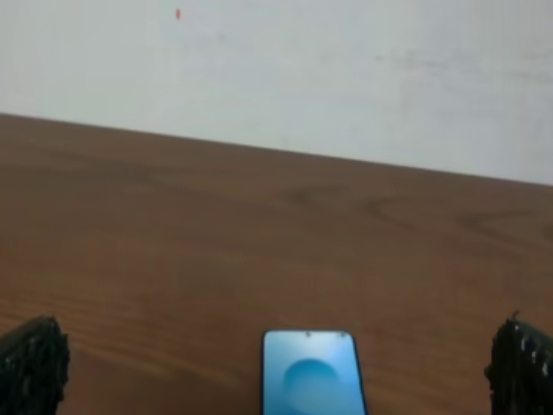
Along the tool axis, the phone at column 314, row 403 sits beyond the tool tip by 169 millimeters.
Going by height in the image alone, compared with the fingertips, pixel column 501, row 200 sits higher.
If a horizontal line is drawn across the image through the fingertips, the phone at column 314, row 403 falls below it.
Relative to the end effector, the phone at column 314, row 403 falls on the right.
